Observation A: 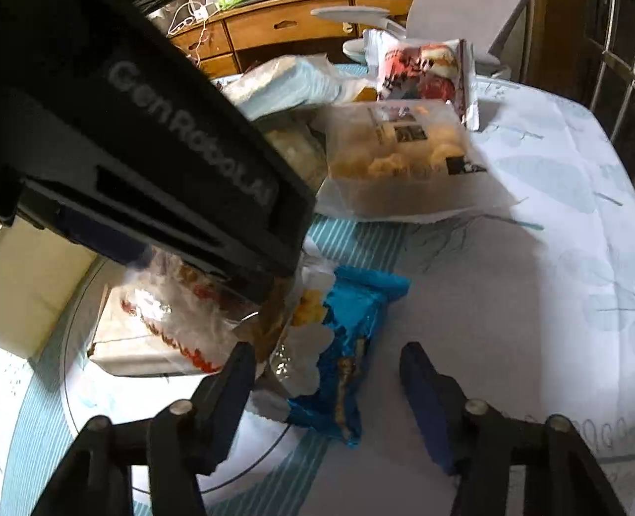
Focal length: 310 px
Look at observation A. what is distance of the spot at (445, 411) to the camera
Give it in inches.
2.9
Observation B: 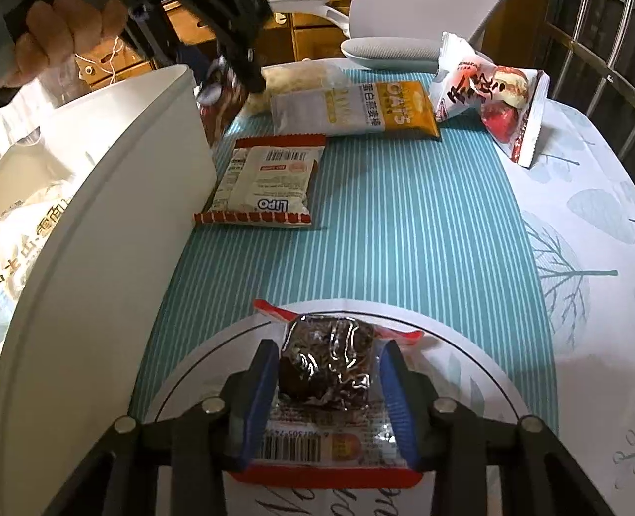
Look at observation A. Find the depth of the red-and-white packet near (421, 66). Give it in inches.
8.0
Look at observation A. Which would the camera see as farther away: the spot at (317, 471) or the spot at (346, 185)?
spot at (346, 185)
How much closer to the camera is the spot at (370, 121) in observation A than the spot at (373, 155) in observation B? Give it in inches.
1.9
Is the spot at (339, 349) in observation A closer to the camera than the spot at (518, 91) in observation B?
yep
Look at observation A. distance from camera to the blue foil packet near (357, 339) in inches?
4.7
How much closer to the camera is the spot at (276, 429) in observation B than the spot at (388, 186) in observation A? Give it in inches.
1.1
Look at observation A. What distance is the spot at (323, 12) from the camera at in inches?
27.1
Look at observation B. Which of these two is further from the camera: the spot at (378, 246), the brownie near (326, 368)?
spot at (378, 246)
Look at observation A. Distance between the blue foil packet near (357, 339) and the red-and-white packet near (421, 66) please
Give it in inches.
8.6
